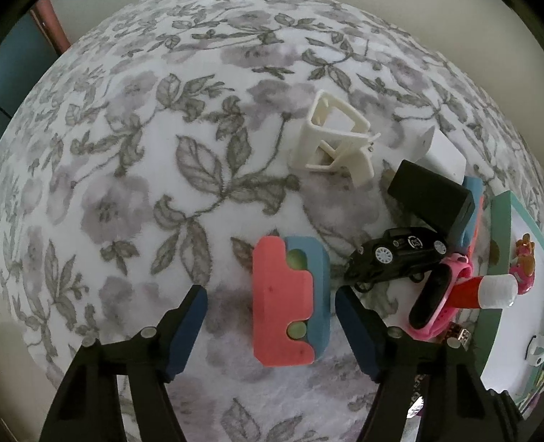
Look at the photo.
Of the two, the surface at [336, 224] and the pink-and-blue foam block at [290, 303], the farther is the surface at [336, 224].
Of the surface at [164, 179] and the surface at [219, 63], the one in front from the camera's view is the surface at [164, 179].
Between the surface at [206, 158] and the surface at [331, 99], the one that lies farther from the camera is the surface at [206, 158].
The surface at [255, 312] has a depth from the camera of 11 cm.
